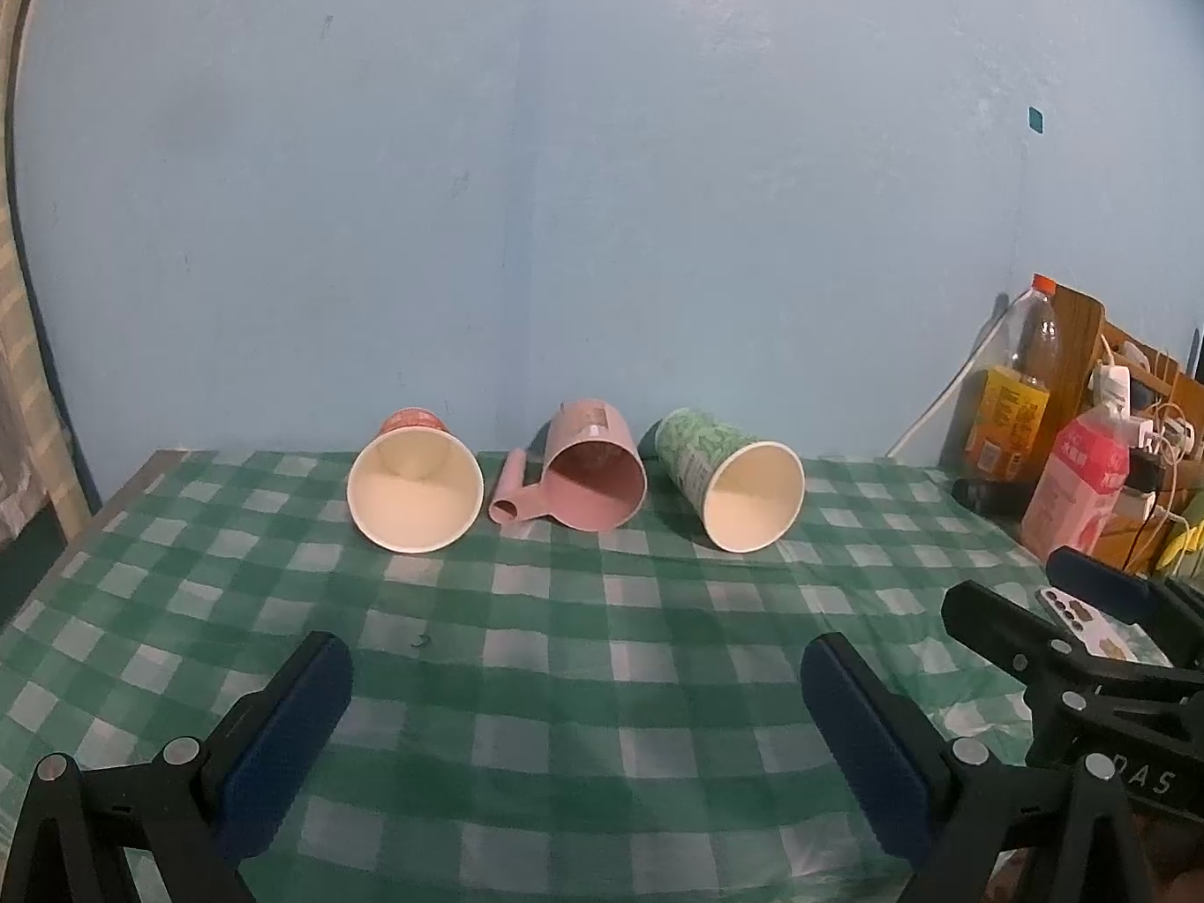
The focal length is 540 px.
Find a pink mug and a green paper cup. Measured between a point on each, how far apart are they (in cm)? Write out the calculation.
Pink mug: pixel (589, 485), depth ≈ 41.8 cm
Green paper cup: pixel (741, 481), depth ≈ 42.6 cm
Offset across the image ≈ 12.4 cm
Depth offset = 42.6 - 41.8 = 0.8 cm
Total distance = sqrt(offset across the image^2 + depth offset^2) = sqrt(12.4^2 + 0.8^2) = 12.4 cm
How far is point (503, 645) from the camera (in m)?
0.29
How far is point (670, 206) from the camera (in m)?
0.40
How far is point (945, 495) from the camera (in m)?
0.49
